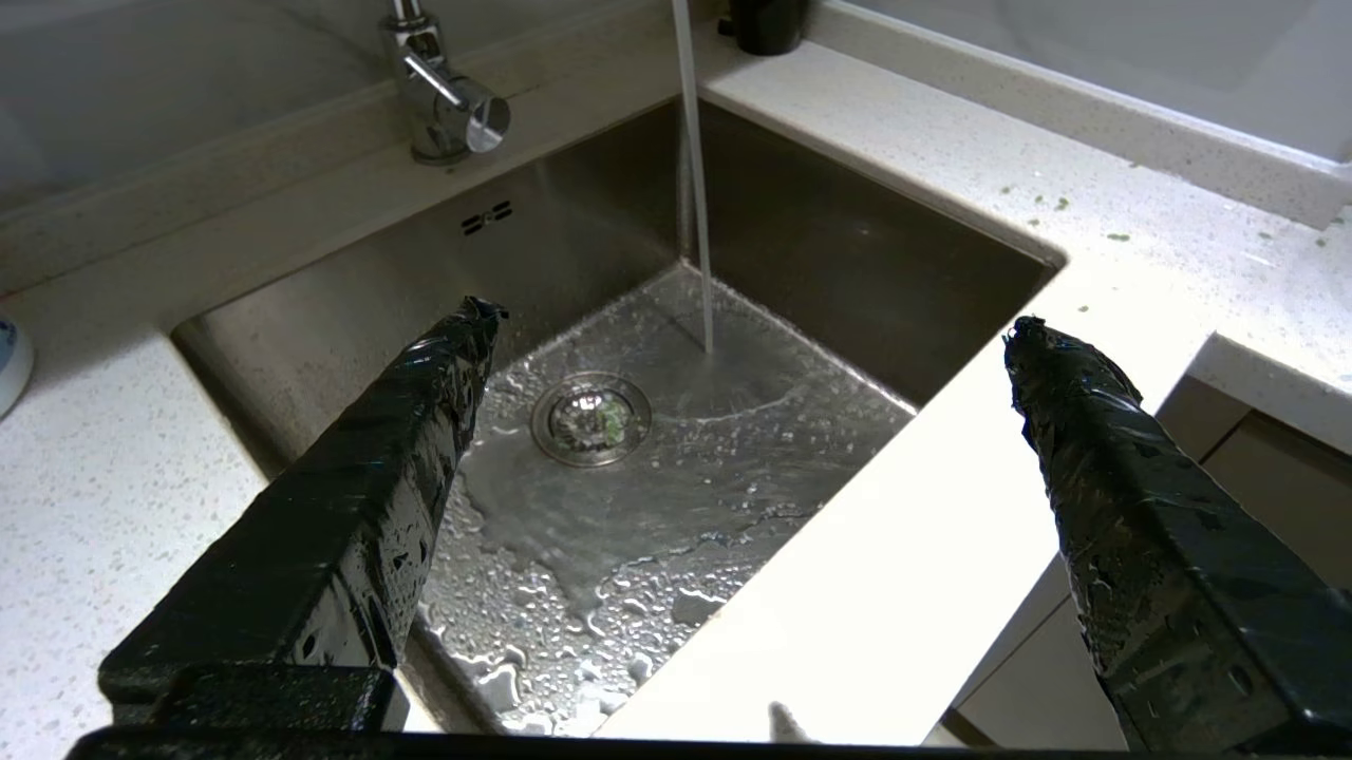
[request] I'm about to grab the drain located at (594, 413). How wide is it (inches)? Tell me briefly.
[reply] About 4.7 in, judging by the image.
